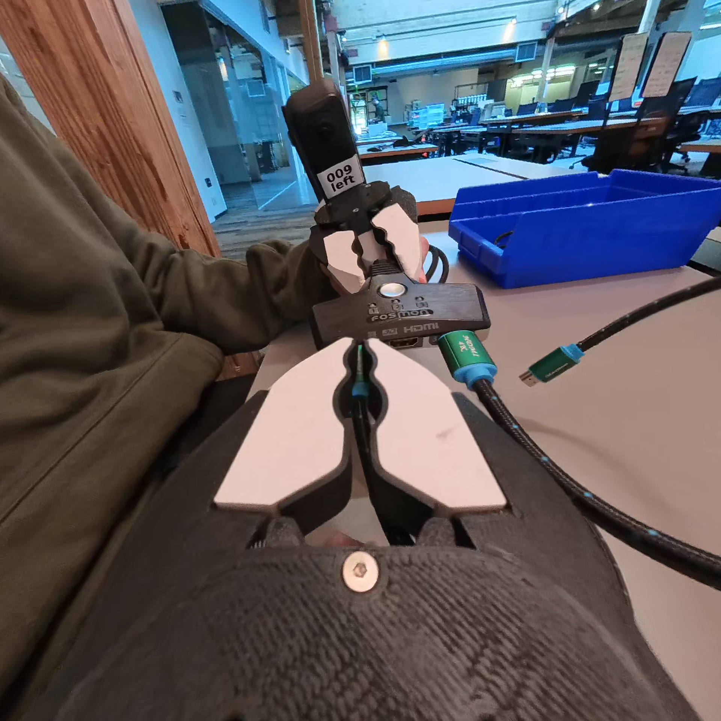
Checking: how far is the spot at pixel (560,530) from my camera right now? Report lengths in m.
Along the camera's viewing axis, the spot at pixel (560,530) is 0.060 m out.
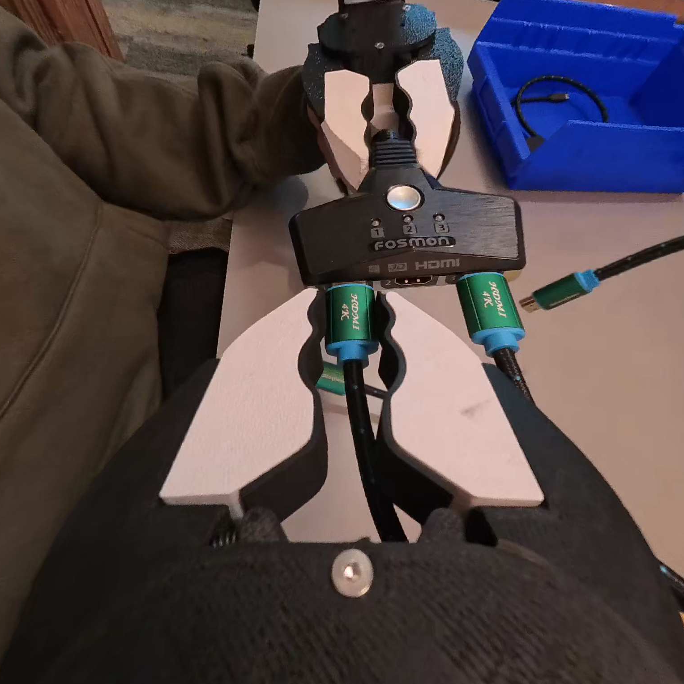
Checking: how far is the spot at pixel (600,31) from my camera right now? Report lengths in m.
Along the camera's viewing axis, the spot at pixel (600,31) is 0.430 m out.
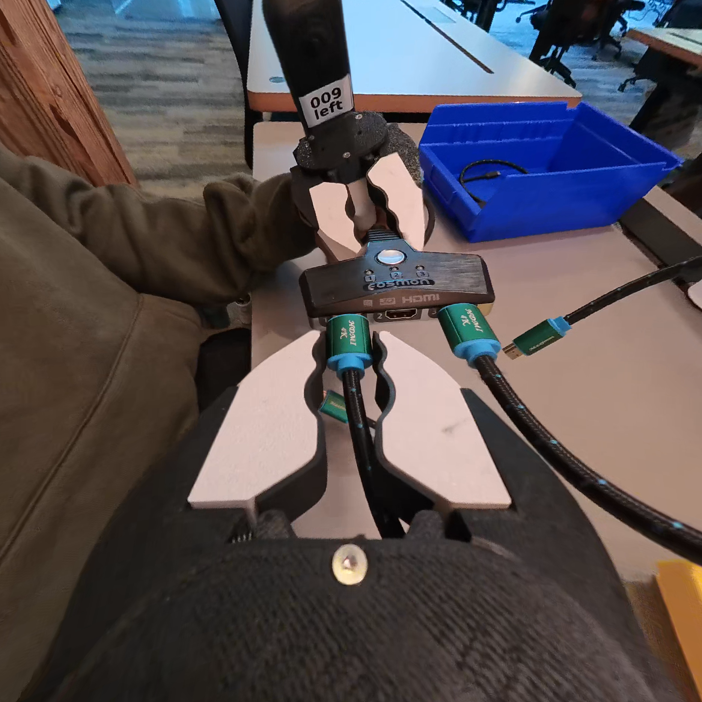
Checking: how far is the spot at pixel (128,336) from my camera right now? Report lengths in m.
Along the camera's viewing axis, the spot at pixel (128,336) is 0.242 m out.
